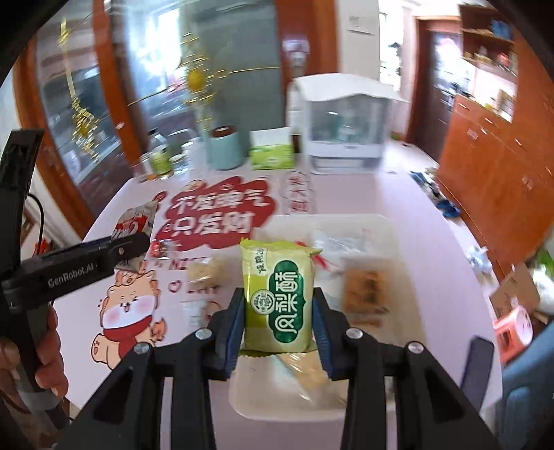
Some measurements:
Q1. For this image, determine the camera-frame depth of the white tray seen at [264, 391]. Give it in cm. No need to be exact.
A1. Close to 25 centimeters.

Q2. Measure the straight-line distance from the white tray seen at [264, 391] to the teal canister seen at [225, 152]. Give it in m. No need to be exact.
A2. That's roughly 0.64 meters.

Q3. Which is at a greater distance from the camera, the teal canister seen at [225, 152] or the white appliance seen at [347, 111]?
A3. It would be the teal canister.

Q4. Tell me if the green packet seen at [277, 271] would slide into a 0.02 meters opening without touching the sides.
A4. no

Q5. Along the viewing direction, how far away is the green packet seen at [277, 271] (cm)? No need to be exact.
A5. Depth: 11 centimeters.

